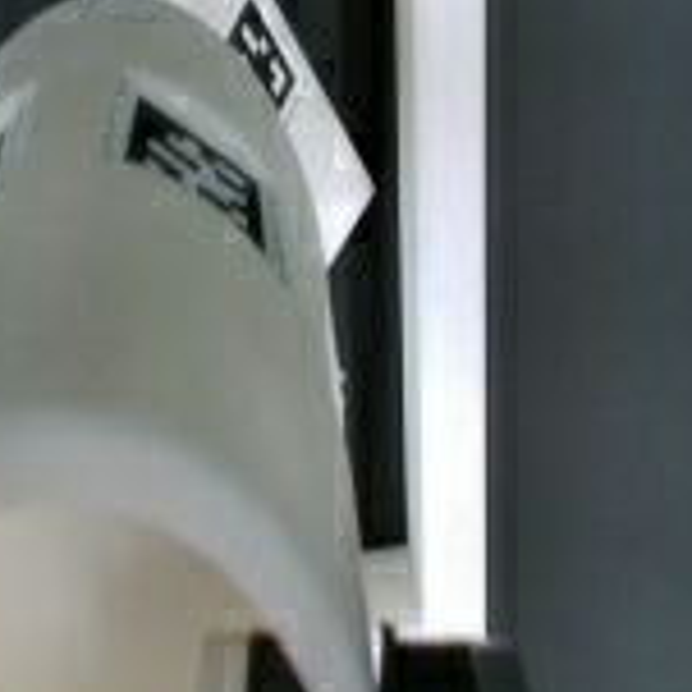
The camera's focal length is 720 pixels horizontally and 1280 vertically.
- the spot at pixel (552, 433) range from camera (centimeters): 26.6
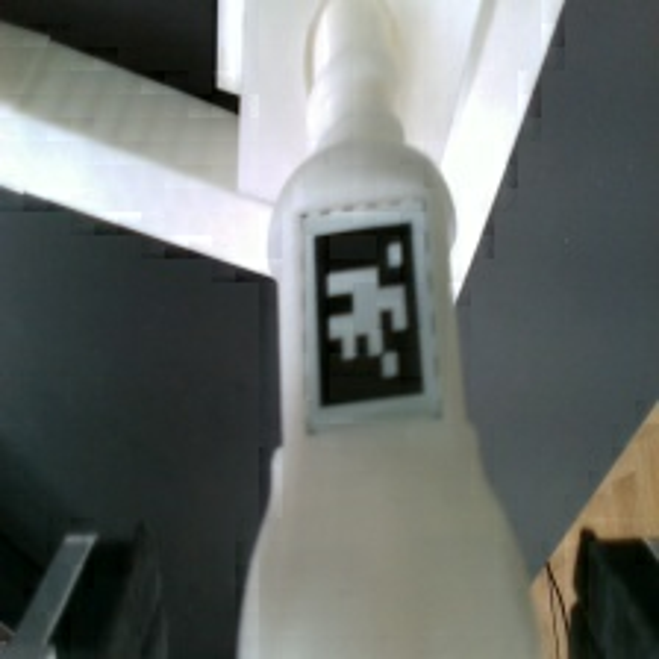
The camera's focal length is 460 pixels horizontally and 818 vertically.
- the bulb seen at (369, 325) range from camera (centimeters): 8.9
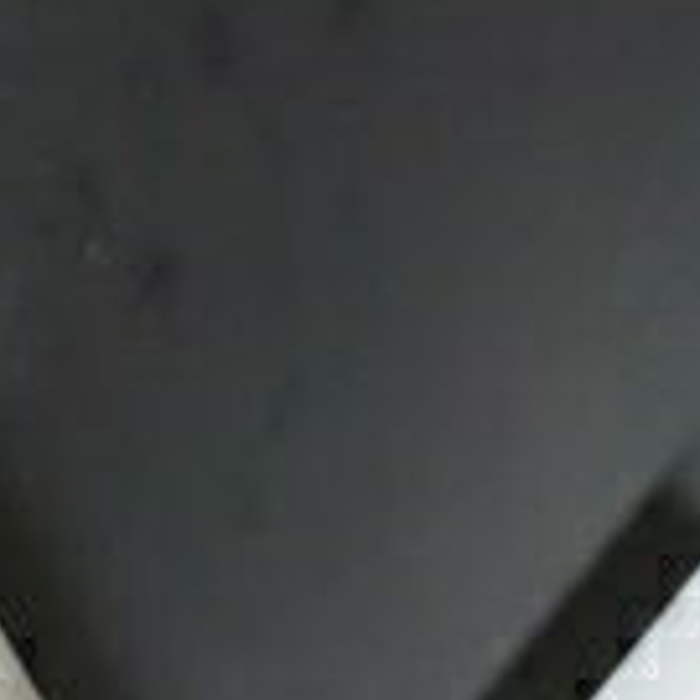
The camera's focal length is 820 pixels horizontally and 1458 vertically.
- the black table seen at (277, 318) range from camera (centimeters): 19.8
